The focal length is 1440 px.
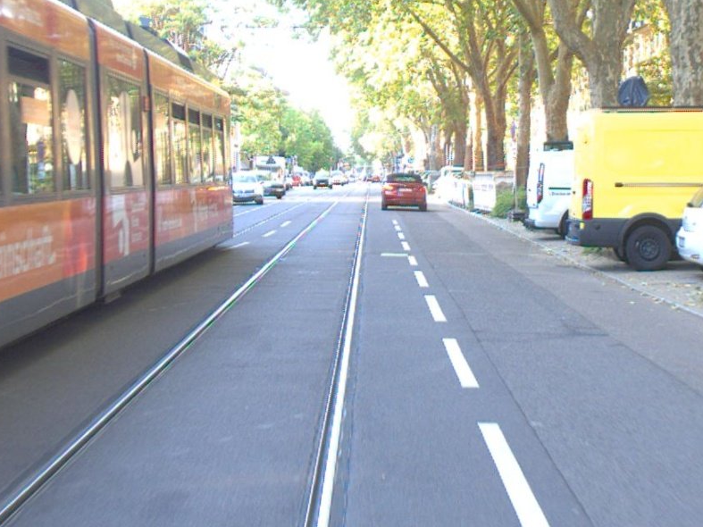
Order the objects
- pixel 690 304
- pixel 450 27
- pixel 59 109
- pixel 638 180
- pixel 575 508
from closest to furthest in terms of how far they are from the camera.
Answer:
1. pixel 575 508
2. pixel 59 109
3. pixel 690 304
4. pixel 638 180
5. pixel 450 27

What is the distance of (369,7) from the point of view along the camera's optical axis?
213 feet

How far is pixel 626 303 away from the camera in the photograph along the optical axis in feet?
57.5

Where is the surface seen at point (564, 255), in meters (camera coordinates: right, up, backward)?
(4.08, 0.14, -27.42)

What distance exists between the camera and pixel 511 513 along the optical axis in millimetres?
6718

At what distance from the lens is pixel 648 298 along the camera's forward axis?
18.3 meters

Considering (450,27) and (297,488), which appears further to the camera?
(450,27)

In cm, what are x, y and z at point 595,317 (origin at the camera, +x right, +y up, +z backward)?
(266, -56, -1566)

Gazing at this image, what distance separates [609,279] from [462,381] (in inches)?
456

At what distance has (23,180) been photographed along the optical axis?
36.1 ft

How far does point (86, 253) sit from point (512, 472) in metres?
6.82

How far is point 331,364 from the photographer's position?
11900 millimetres

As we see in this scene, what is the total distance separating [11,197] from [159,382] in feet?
5.67

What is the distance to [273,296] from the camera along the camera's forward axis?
59.9 ft

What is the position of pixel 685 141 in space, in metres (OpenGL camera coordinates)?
(5.38, 1.87, -22.95)

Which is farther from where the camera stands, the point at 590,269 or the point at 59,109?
the point at 590,269

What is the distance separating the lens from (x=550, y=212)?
1287 inches

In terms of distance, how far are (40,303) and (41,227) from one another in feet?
1.89

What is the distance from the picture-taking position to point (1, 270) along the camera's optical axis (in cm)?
1034

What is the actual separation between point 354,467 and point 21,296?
4.15 meters

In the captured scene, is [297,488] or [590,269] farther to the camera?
[590,269]

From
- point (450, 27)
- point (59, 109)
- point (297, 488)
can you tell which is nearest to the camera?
point (297, 488)

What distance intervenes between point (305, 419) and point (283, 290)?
9763 mm
